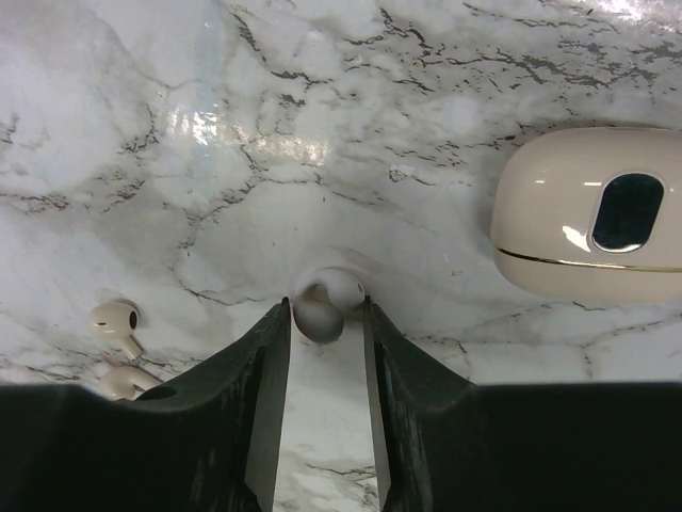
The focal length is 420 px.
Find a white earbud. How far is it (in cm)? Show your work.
Location: (327, 293)
Endpoints: (303, 333), (345, 271)
Size in pixels = √((345 − 303)² + (333 − 271)²) = 75 px
True size ≈ 2.7 cm
Depth = focal length × true size / size in pixels = 420 × 2.7 / 75 = 15.1 cm
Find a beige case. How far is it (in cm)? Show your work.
Location: (555, 180)
Endpoints: (586, 128), (586, 300)
Size in pixels = 300 − 128 = 172 px
True size ≈ 4.3 cm
Depth = focal length × true size / size in pixels = 420 × 4.3 / 172 = 10.5 cm
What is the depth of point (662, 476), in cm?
3.0
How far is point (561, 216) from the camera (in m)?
0.10
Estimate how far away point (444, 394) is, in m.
0.07
